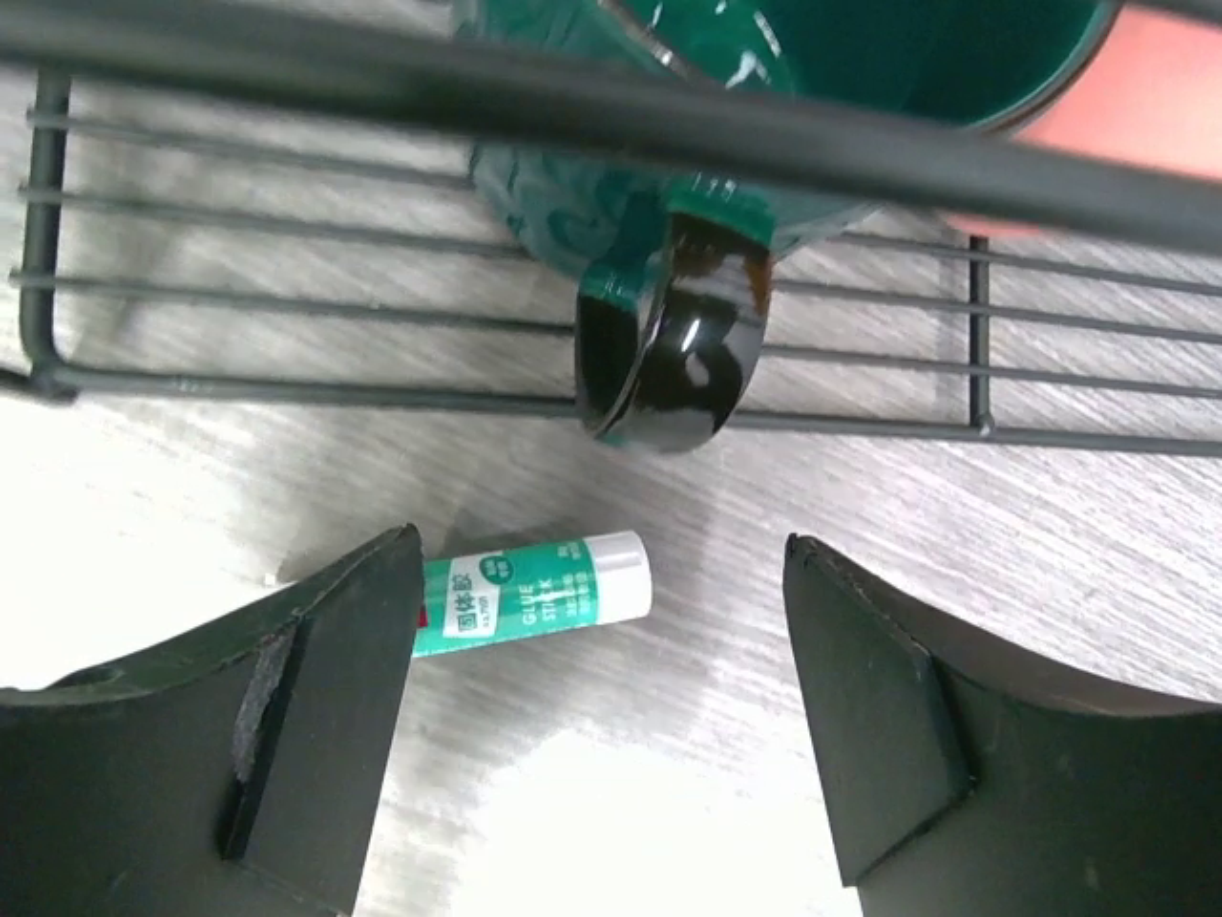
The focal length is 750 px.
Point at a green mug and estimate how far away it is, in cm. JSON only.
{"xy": [669, 211], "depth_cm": 9.7}
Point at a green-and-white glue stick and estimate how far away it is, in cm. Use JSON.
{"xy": [535, 589], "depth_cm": 15.8}
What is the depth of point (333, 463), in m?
0.164
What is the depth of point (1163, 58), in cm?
11.2
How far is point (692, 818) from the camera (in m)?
0.184
